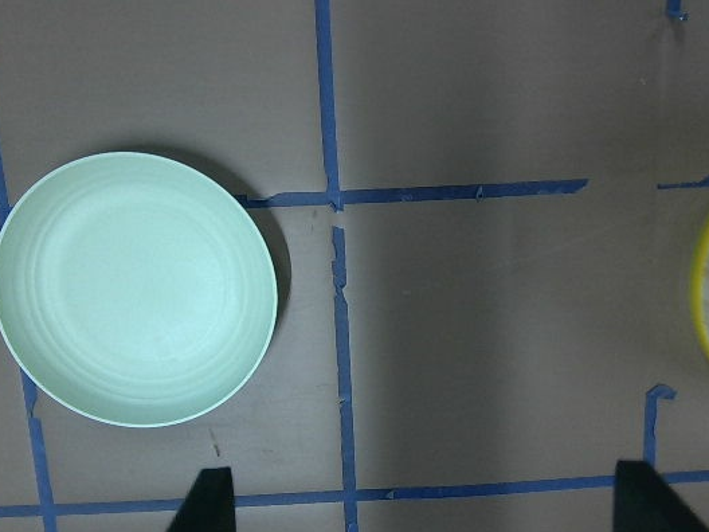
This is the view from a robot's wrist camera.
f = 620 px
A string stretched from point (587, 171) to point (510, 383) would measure 174 mm.
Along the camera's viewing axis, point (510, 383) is 489 mm out.
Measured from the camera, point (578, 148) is 451 mm away.
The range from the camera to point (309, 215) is 464 mm.
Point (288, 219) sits 465 mm from the camera.
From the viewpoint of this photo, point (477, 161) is 455 mm away.
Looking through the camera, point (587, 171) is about 454 mm away.
